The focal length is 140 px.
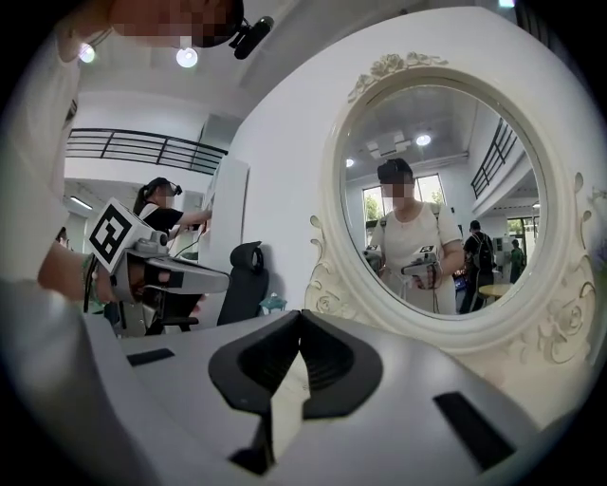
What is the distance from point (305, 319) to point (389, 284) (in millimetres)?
240

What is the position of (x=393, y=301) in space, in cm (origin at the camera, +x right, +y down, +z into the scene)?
(16.6, 11.7, 23.4)

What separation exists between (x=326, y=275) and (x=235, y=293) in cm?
63.0

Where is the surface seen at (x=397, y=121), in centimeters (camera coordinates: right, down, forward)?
(24.2, -30.8, 27.1)

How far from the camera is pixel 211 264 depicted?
3.020 feet

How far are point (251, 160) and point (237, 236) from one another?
0.737 meters

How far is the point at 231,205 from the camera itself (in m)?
1.071

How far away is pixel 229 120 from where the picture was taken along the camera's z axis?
279.5 centimetres

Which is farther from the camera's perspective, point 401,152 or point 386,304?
point 401,152

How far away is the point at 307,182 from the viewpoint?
57.1cm

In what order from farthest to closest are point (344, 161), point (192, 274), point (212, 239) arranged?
1. point (212, 239)
2. point (344, 161)
3. point (192, 274)

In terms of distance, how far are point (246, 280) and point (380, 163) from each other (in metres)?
0.762

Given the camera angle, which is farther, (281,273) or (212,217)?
(212,217)

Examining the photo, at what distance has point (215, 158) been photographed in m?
2.483

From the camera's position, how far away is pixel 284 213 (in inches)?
27.13

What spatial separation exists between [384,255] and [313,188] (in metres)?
0.377

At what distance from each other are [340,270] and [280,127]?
102.5cm

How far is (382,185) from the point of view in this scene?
12.12 inches

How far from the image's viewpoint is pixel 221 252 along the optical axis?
98.4 cm

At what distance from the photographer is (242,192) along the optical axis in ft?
3.745

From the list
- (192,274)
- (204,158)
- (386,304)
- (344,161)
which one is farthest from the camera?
(204,158)

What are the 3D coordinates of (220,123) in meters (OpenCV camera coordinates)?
(-2.124, -2.909, 2.689)

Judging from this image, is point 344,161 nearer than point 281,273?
Yes
